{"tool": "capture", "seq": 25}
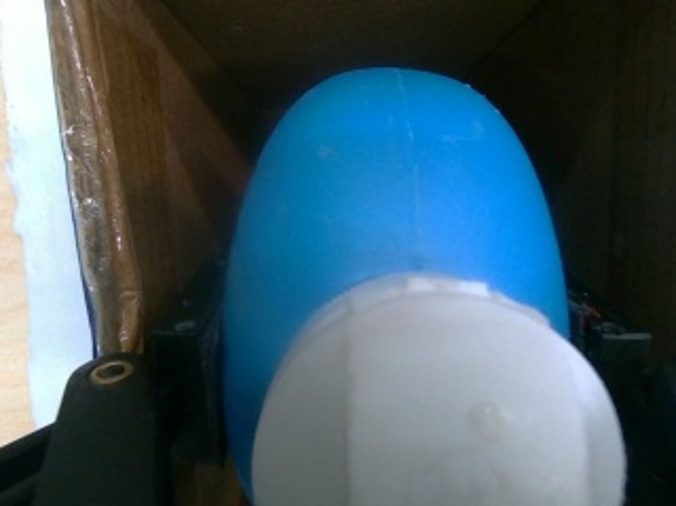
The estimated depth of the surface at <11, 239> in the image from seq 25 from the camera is 25 cm.
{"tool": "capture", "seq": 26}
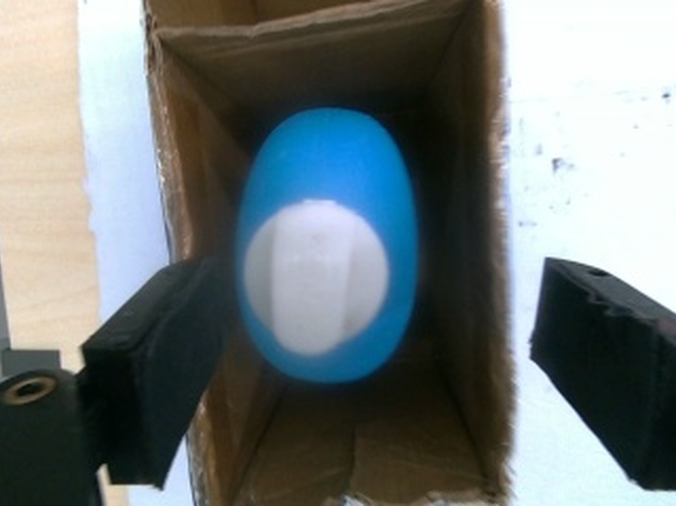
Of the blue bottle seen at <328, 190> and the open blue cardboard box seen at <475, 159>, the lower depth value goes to the blue bottle.
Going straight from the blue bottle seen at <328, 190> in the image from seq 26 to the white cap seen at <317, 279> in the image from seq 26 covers 3 cm.
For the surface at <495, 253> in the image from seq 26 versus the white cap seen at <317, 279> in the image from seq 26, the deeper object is the surface at <495, 253> in the image from seq 26.
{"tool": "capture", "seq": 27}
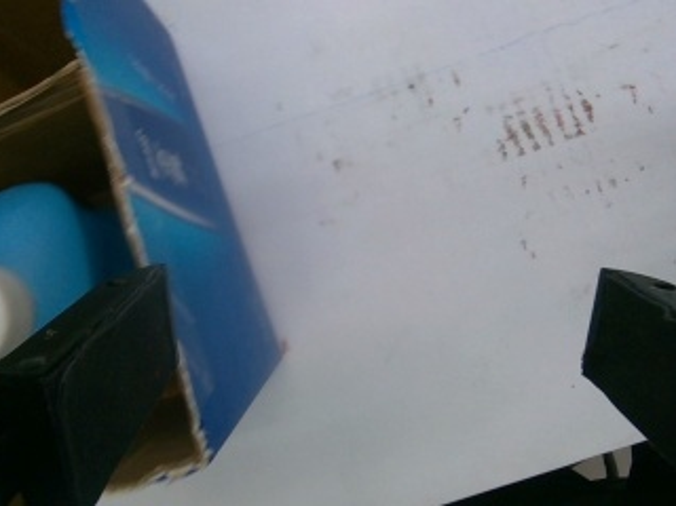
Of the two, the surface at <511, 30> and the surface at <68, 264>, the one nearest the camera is the surface at <68, 264>.
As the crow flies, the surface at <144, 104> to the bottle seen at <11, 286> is 10 cm.
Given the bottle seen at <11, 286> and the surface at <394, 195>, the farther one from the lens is the surface at <394, 195>.
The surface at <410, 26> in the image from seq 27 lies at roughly 32 cm from the camera.
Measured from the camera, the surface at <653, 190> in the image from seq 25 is 8 cm away.
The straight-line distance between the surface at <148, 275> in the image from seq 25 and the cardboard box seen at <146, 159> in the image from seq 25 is 2 cm.
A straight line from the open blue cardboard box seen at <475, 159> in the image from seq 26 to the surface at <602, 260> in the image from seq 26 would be 19 cm long.
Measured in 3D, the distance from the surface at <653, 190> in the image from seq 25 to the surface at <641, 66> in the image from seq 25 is 2 cm.
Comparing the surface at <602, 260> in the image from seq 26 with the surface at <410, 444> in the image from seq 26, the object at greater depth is the surface at <602, 260> in the image from seq 26.
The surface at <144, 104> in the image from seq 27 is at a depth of 21 cm.
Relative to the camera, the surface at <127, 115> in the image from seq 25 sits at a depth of 8 cm.
